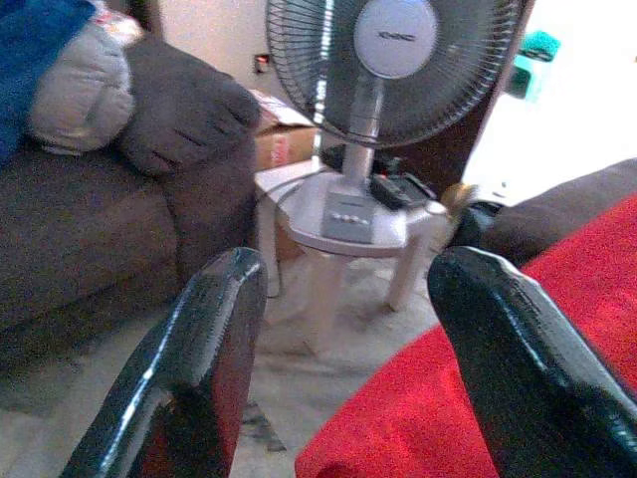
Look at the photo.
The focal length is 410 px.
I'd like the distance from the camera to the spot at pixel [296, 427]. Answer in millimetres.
811
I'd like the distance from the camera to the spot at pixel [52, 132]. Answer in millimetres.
654
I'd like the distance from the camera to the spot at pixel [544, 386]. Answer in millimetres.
60
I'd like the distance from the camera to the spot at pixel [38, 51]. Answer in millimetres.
601
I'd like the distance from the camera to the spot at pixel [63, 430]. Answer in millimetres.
786
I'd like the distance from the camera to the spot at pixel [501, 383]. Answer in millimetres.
71
